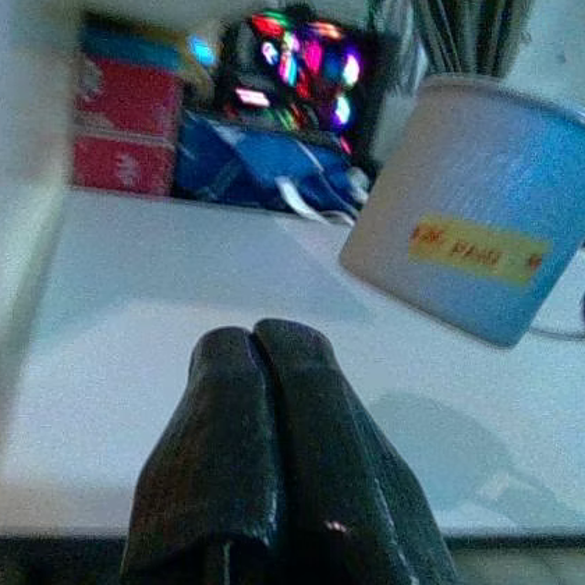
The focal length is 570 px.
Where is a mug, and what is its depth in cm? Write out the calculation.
Position in the image: (486, 206)
Edge pixels: (435, 318), (544, 100)
Size in the image = √((544 − 435)² + (318 − 100)²) = 244 px
Actual size ≈ 8.4 cm
Distance from the camera = focal length × actual size / size in the image = 570 × 8.4 / 244 = 19.6 cm
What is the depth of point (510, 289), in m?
0.21
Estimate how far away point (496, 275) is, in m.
0.21
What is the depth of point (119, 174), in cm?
84.0
